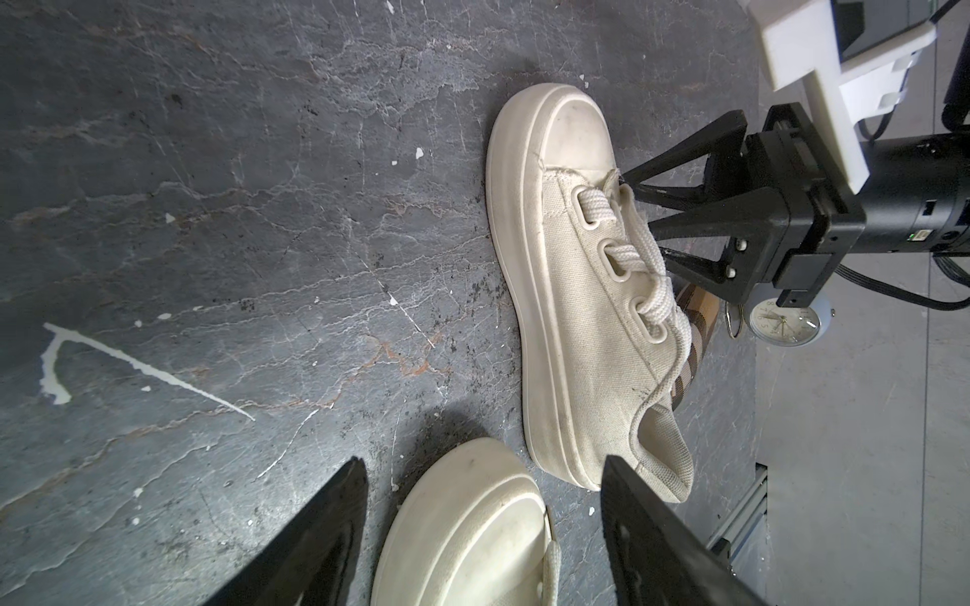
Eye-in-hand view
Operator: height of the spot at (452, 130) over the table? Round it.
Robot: 0.00 m.
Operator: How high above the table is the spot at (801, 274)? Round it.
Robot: 0.13 m.
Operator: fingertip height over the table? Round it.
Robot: 0.10 m.
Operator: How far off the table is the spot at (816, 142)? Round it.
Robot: 0.14 m.
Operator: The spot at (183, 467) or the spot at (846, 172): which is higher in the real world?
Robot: The spot at (846, 172).
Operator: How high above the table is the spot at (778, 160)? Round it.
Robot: 0.12 m.
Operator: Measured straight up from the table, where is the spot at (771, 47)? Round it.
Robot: 0.13 m.
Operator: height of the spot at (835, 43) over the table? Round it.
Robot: 0.15 m.
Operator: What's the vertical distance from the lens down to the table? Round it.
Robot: 0.17 m.
